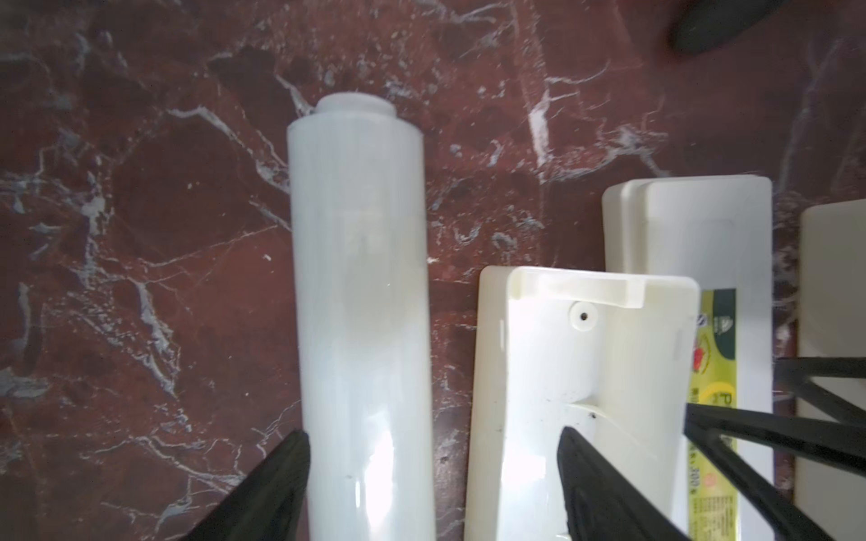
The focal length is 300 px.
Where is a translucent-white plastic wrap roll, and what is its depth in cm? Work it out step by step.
Pixel: (356, 153)
Opposite edges: (297, 320), (428, 315)
Span in the image = √((428 - 297)² + (320 - 315)²) = 131 px
Real span ≈ 6.0 cm
Depth = focal length × real span / span in the image = 300 × 6.0 / 131 = 13.7 cm
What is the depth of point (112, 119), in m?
0.176
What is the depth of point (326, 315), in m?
0.136
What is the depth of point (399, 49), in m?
0.186
